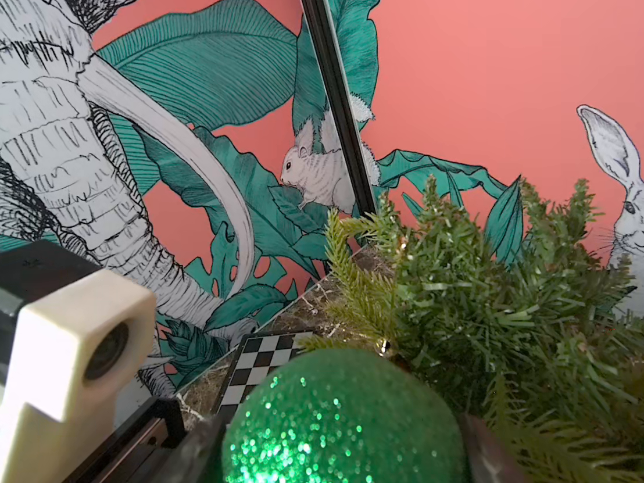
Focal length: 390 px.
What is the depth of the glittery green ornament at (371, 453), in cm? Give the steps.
Real size ~ 4.6 cm
Opposite edges: (222, 453), (465, 453)
Size in pixels = 465 - 222 = 243 px
Depth = focal length * real size / size in pixels = 390 * 4.6 / 243 = 7.4 cm
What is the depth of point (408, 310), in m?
0.186
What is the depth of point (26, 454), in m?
0.108
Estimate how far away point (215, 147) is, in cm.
67.6
